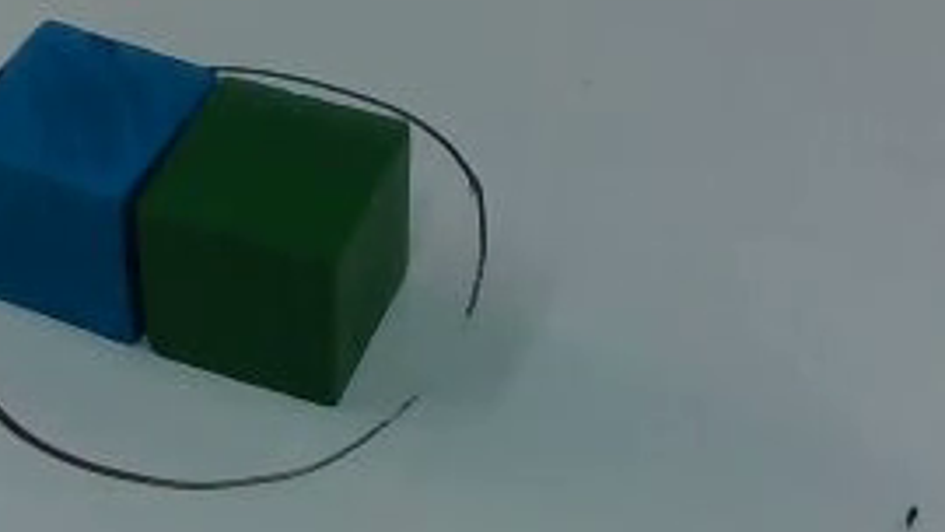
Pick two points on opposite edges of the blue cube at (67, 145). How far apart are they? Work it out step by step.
Actual span ≈ 6.7 cm
Opposite edges: (20, 306), (100, 37)
Span in the image = √((100 - 20)² + (306 - 37)²) = 281 px
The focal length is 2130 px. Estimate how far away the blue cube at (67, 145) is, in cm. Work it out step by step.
Depth = focal length · actual span / span in the image = 2130 · 6.7 / 281 = 50.8 cm
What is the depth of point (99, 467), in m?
0.491
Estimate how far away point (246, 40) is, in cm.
58.9
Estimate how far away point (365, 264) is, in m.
0.481
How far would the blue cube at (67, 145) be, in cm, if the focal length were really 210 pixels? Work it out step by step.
Depth = focal length · actual span / span in the image = 210 · 6.7 / 281 = 5.0 cm
